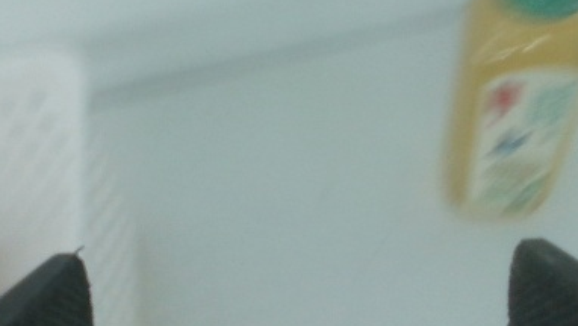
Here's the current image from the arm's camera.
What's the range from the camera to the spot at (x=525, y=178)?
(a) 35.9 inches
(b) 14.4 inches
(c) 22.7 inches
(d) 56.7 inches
(b) 14.4 inches
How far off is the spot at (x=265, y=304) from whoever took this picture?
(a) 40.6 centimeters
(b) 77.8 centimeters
(a) 40.6 centimeters
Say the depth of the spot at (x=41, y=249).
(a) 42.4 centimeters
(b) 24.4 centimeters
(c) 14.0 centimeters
(a) 42.4 centimeters
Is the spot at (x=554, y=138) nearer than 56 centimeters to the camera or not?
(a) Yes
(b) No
(a) Yes
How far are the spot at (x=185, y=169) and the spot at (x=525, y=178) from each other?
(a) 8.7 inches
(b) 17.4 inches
(a) 8.7 inches
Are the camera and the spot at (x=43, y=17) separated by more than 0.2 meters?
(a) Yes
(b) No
(a) Yes
